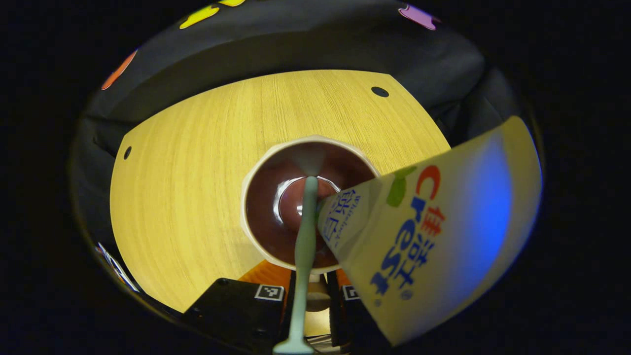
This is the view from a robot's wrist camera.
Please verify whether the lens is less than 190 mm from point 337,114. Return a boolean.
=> false
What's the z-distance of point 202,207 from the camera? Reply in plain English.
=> Maybe 232 mm.
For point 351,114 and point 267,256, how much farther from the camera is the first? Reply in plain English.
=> 218 mm, approximately.
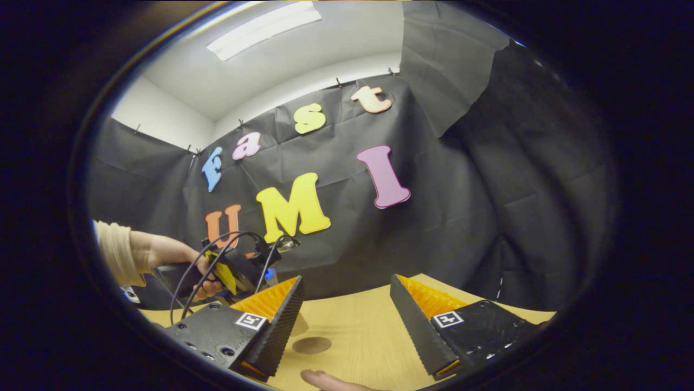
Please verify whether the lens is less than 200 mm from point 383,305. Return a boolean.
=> false
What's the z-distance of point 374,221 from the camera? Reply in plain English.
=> Maybe 680 mm.
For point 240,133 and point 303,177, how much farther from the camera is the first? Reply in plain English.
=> 223 mm, approximately.
